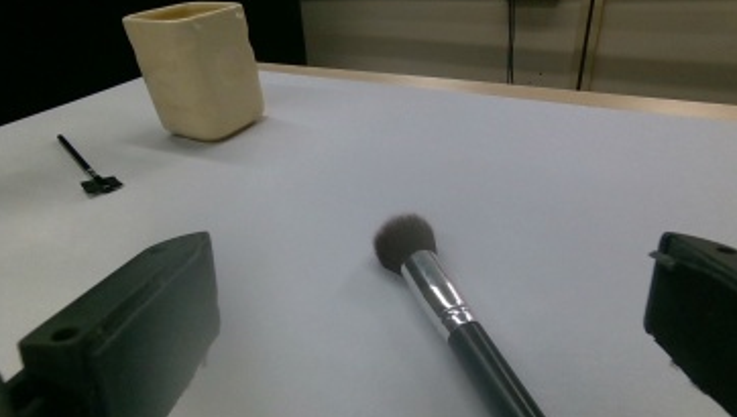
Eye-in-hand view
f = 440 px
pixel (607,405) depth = 0.16 metres
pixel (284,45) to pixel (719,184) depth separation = 1.06 metres
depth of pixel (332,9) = 1.66 metres
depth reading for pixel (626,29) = 1.28 metres
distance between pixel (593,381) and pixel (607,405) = 0.01 metres
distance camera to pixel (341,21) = 1.67 metres
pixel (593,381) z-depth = 0.17 metres
